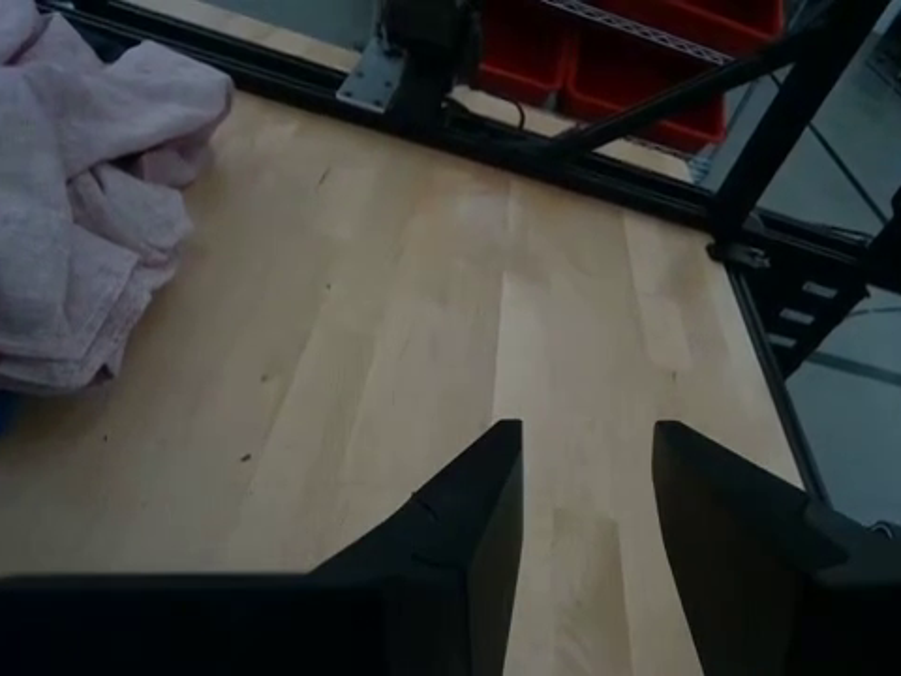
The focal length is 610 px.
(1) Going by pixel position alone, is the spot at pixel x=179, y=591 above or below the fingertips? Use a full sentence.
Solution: The spot at pixel x=179, y=591 appears below the fingertips in the picture.
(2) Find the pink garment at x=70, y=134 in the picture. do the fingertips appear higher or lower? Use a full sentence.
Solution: The fingertips are lower in the picture.
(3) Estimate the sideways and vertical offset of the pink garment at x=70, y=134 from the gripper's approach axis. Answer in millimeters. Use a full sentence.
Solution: To center the pink garment at x=70, y=134 on the tool axis, the gripper moves 281 millimeters to the left and 51 millimeters up.
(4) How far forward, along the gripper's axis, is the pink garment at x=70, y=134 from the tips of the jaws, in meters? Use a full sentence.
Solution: For the fingertips to be even with the pink garment at x=70, y=134, the arm must advance 0.272 meters.
